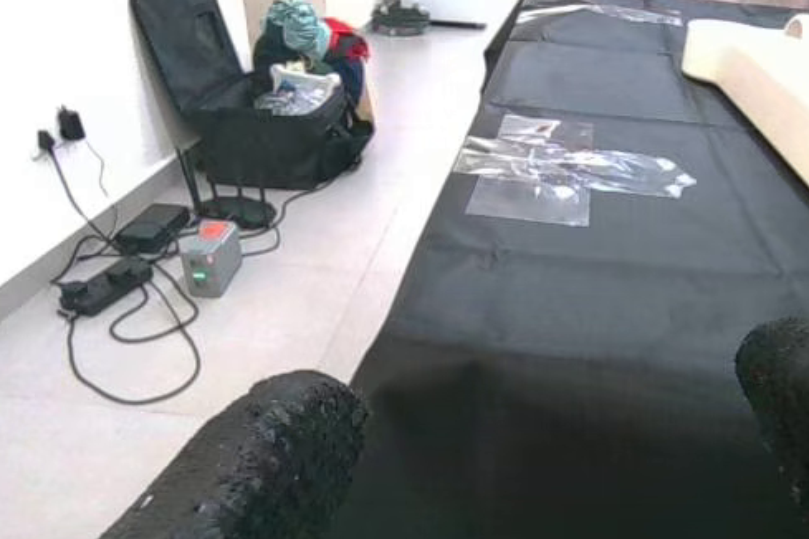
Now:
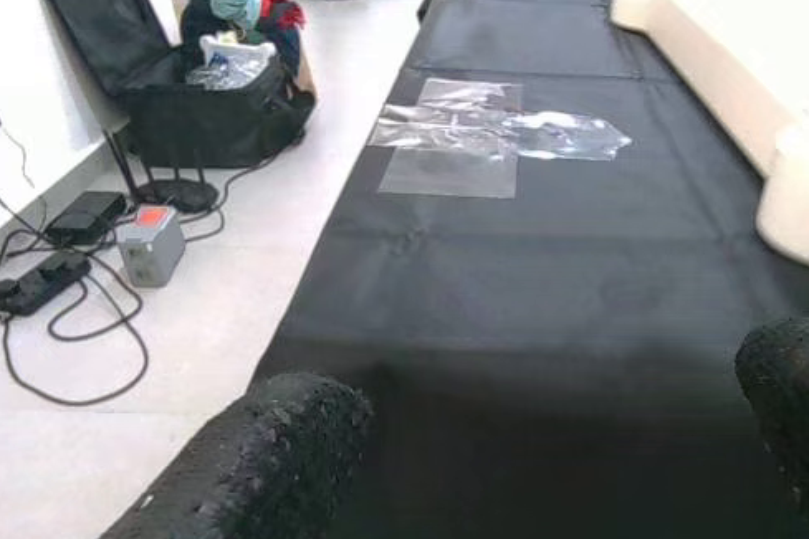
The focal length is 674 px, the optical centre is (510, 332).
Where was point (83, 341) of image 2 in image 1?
[141, 343]
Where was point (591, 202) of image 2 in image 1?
[659, 234]
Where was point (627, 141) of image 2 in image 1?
[692, 181]
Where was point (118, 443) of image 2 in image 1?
[167, 443]
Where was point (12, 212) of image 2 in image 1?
[86, 218]
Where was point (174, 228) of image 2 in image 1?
[233, 243]
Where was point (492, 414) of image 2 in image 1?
[569, 415]
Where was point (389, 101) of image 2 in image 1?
[471, 134]
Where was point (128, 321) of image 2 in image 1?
[183, 328]
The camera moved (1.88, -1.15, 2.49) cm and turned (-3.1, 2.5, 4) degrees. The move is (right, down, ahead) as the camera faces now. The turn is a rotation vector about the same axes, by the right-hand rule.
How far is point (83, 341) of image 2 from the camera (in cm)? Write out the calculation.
Same point in image 1: (141, 343)
Lens distortion: small
Corrected for the turn = (141, 343) rotated by (3.1, -2.5, -4) degrees = (102, 334)
Disparity in x = 102 - 83 = 19 px
Pixels from centre = 102 - 510 = -408 px
Depth = (focal length * move right - pixels from centre * move ahead) / disparity = (674 * 1.88 - (-408) * 2.49) / 19 = (1267.12 - (-1015.92)) / 19 = 2283.04 / 19 = 120.2 cm
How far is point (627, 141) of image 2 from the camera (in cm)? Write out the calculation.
Same point in image 1: (692, 181)
Lens distortion: small
Corrected for the turn = (692, 181) rotated by (3.1, -2.5, -4) degrees = (651, 133)
Disparity in x = 651 - 627 = 24 px
Pixels from centre = 651 - 510 = 141 px
Depth = (focal length * move right - pixels from centre * move ahead) / disparity = (674 * 1.88 - 141 * 2.49) / 24 = (1267.12 - 351.09) / 24 = 916.03 / 24 = 38.2 cm
